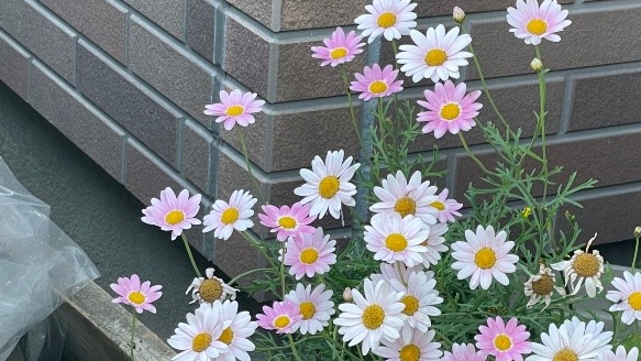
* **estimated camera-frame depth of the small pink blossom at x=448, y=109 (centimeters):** 139.9
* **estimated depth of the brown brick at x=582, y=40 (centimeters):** 195.5
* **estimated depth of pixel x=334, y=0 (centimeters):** 176.2
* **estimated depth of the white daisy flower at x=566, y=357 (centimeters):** 133.4
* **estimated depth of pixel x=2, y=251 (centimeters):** 167.9
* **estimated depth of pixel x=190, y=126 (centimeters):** 196.4
